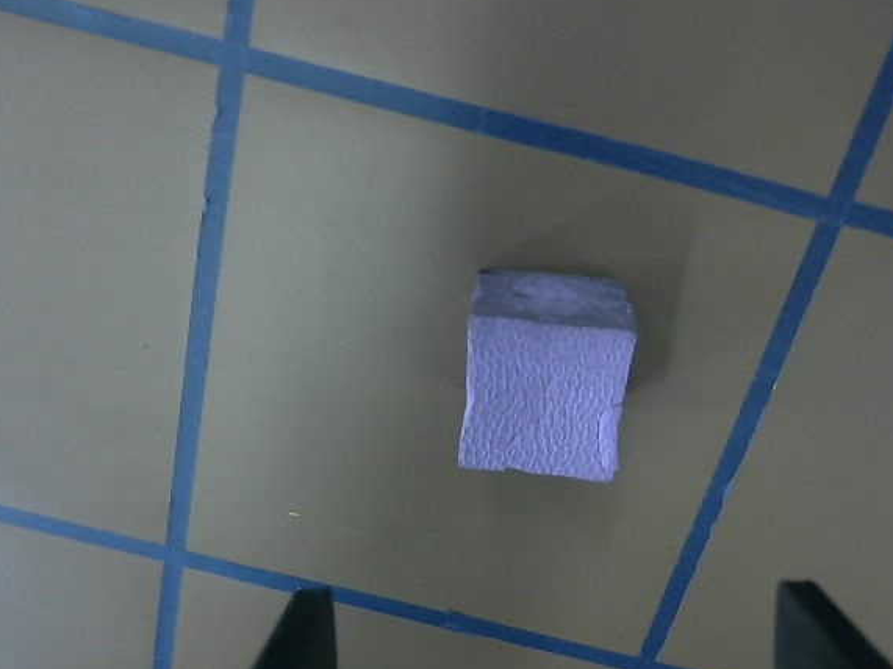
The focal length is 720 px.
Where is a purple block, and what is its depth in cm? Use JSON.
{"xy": [549, 335], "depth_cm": 23.9}
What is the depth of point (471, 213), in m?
0.291
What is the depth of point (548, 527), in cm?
33.7
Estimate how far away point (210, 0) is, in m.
0.270
